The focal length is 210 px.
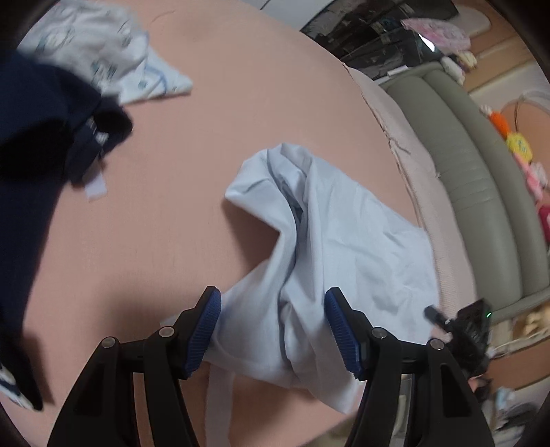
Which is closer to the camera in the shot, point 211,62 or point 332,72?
point 211,62

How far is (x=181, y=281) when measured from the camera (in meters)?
0.138

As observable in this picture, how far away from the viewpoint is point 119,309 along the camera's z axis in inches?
4.19

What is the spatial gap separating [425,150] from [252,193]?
1066 millimetres

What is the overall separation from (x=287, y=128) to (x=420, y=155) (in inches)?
30.97

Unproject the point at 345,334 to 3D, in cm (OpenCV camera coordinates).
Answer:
(3.1, 4.1, 7.8)

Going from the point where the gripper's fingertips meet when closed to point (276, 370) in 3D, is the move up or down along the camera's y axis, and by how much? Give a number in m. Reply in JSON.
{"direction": "down", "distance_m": 0.049}

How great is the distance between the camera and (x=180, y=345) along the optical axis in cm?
6.5

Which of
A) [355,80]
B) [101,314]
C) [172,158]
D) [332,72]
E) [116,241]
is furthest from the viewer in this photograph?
[355,80]

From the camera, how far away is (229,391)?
128 mm

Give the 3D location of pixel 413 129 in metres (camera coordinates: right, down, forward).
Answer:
(0.795, -0.596, 0.887)

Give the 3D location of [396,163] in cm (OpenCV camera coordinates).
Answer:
(40.7, -23.7, 58.1)

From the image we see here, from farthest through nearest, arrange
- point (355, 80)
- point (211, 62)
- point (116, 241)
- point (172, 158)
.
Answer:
point (355, 80), point (211, 62), point (172, 158), point (116, 241)

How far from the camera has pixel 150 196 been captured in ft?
0.465

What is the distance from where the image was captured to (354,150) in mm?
389

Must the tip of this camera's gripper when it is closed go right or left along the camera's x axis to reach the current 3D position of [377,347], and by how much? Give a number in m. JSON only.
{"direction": "right", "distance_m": 0.040}

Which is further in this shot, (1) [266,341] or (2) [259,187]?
(2) [259,187]

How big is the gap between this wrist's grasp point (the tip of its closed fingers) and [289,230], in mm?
40

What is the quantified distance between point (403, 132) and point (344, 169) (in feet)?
2.140

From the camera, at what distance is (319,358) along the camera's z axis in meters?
0.100

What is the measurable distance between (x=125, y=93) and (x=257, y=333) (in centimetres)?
23.1

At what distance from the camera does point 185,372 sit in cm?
5.7

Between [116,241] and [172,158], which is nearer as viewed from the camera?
[116,241]

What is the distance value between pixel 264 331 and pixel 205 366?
2.34 inches

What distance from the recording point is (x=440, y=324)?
0.680ft

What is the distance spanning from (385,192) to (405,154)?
0.369 meters

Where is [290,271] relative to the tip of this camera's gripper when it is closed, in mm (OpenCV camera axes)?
(12, -13, -1)
